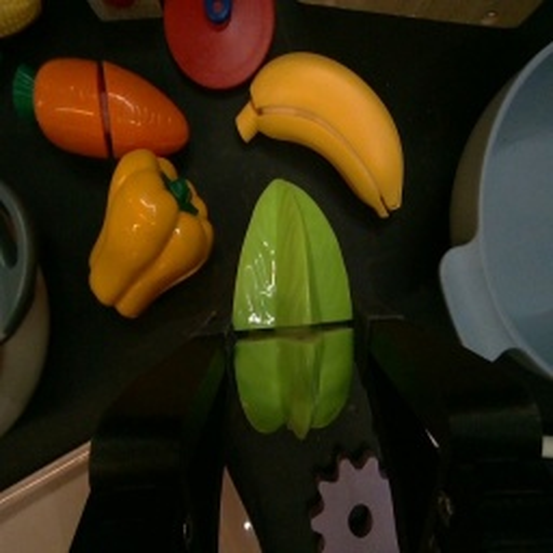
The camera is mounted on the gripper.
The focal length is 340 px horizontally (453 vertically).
The carrot @ [96, 104] appears at a camera distance of 6.3 inches.
From the lens, the banana @ [335, 119] is about 6.6 inches away.
Looking at point [50, 89] and the blue bowl @ [508, 217], the one further back is the blue bowl @ [508, 217].
The distance between the lens and the yellow pepper @ [147, 227] is 5.7 inches.
Between point [264, 450] and point [119, 91], the one lying at greater depth is point [264, 450].
Point [435, 387] is at a depth of 3.1 inches.
